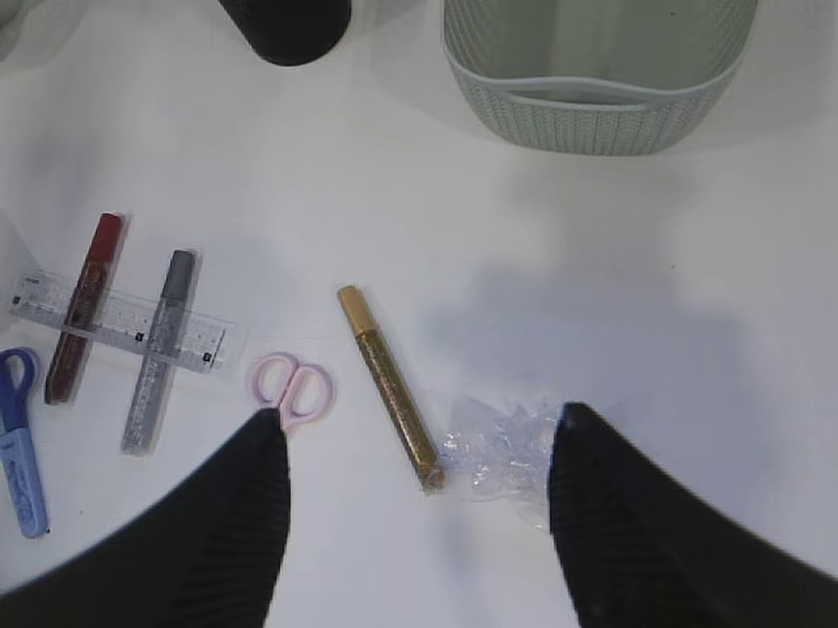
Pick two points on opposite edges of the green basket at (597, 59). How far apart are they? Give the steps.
Physical size: about 13.0 cm
Opposite edges: (455, 77), (731, 77)
Size in the image = 731 - 455 = 276 px
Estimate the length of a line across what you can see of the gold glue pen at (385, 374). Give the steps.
Physical size: about 13.0 cm
Opposite edges: (345, 286), (438, 488)
Size in the image = sqrt((438 - 345)^2 + (488 - 286)^2) = 222 px
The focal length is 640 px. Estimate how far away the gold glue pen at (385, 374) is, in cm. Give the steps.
Depth = focal length * physical size / size in the image = 640 * 13.0 / 222 = 37.5 cm
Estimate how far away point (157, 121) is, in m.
0.470
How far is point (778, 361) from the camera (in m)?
0.337
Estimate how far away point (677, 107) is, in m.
0.306
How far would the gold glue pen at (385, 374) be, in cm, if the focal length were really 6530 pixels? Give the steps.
Depth = focal length * physical size / size in the image = 6530 * 13.0 / 222 = 382.4 cm
